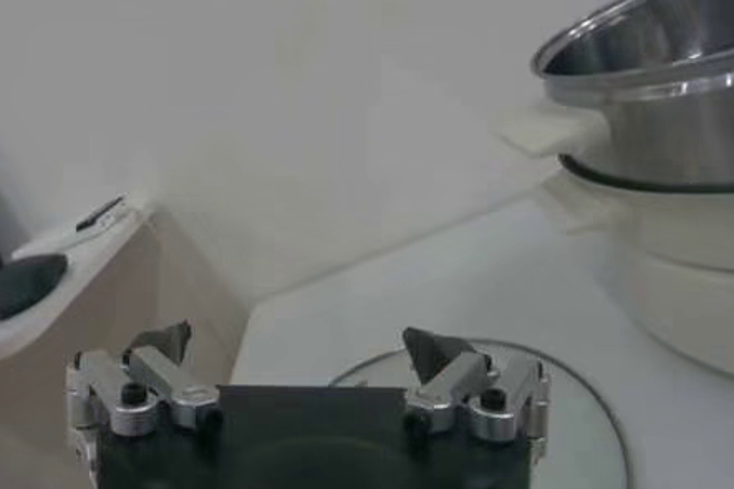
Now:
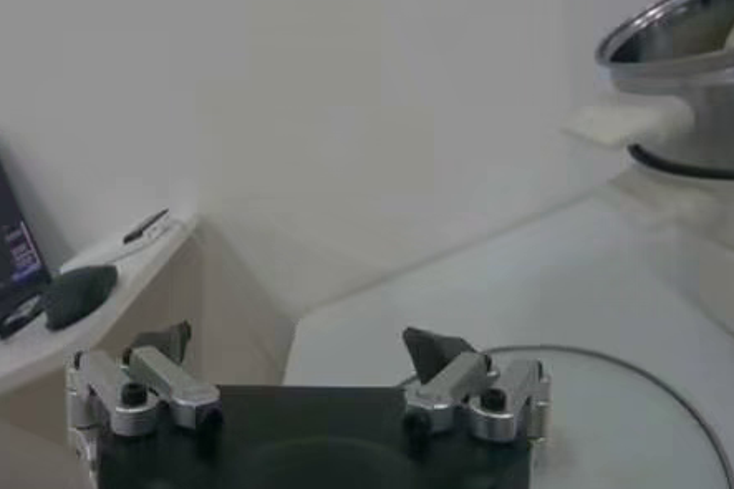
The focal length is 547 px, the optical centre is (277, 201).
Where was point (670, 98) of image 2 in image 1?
[590, 112]
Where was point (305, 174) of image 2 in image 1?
[260, 165]
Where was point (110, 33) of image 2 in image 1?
[64, 17]
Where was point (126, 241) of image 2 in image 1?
[79, 228]
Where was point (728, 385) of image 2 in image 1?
[637, 378]
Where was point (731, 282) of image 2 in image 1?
[643, 284]
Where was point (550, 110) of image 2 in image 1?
[498, 109]
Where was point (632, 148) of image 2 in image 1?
[562, 156]
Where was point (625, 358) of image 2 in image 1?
[550, 352]
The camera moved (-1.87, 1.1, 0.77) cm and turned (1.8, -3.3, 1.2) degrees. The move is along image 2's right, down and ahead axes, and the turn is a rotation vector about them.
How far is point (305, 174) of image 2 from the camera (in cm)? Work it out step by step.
Match in image 1: (260, 165)
Lens distortion: small
Corrected for the turn = (260, 165) rotated by (-1.8, 3.3, -1.2) degrees = (291, 182)
Parallax in x = 291 - 305 = -14 px
Pixels from centre = 291 - 277 = 14 px
Depth = (focal length * move right - pixels from centre * move ahead) / parallax = (547 * (-1.87) - 14 * 0.77) / (-14) = (-1022.89 - 10.78) / (-14) = -1033.67 / (-14) = 73.8 cm
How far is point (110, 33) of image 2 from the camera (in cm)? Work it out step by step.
Match in image 1: (64, 17)
Lens distortion: small
Corrected for the turn = (64, 17) rotated by (-1.8, 3.3, -1.2) degrees = (98, 43)
Parallax in x = 98 - 110 = -12 px
Pixels from centre = 98 - 277 = -179 px
Depth = (focal length * move right - pixels from centre * move ahead) / parallax = (547 * (-1.87) - (-179) * 0.77) / (-12) = (-1022.89 - (-137.83)) / (-12) = -885.06 / (-12) = 73.8 cm
